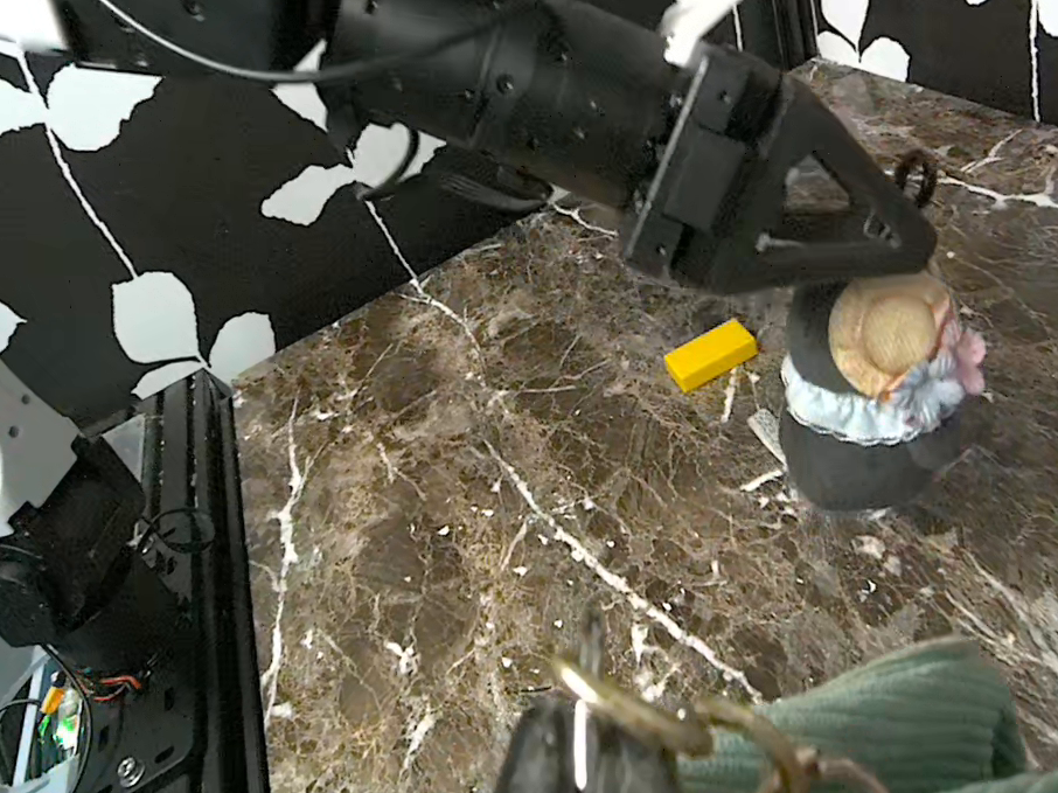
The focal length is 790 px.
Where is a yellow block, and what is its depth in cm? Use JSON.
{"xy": [722, 350], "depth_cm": 54.2}
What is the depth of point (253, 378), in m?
0.728
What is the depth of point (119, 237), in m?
0.700
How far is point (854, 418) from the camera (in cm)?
30.3
